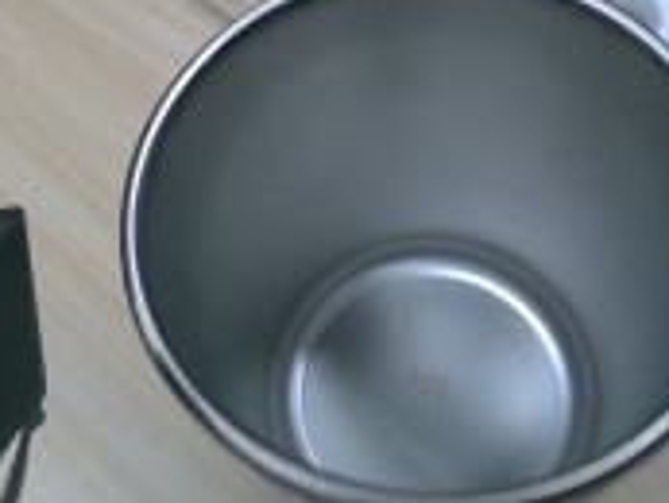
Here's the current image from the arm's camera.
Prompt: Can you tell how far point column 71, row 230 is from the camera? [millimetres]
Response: 235mm.

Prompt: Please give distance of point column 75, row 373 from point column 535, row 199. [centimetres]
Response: 12.2cm.

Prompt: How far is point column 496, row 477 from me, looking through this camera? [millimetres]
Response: 186mm.

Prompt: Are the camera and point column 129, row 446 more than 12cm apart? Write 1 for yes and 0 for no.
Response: 1

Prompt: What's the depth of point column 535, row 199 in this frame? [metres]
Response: 0.177m.

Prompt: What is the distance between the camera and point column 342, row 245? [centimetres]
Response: 19.5cm.

